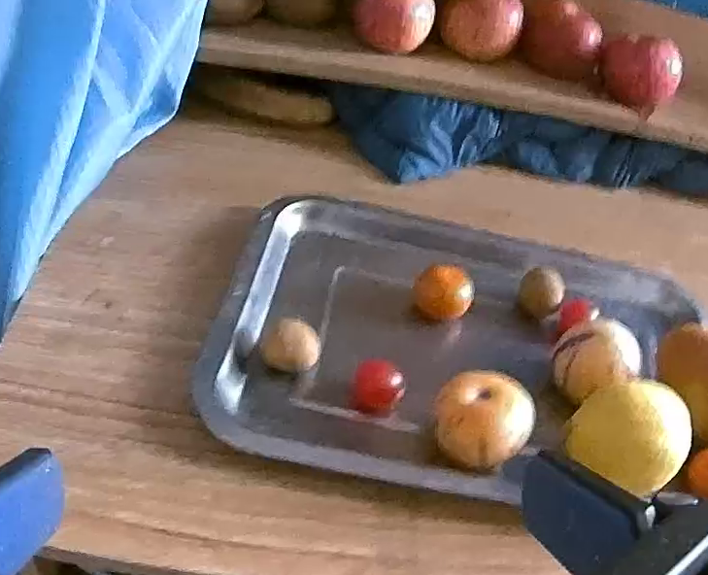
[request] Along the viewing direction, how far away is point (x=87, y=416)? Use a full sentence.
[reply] From the viewpoint of this photo, point (x=87, y=416) is 314 mm away.
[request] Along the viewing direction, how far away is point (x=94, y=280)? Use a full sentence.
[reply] From the viewpoint of this photo, point (x=94, y=280) is 382 mm away.
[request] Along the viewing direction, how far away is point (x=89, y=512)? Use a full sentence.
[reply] From the viewpoint of this photo, point (x=89, y=512) is 277 mm away.
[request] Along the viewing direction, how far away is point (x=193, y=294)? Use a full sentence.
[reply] From the viewpoint of this photo, point (x=193, y=294) is 390 mm away.
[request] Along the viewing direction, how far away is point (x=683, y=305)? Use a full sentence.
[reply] From the viewpoint of this photo, point (x=683, y=305) is 434 mm away.
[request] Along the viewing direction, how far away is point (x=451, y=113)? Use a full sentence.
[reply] From the viewpoint of this photo, point (x=451, y=113) is 502 mm away.
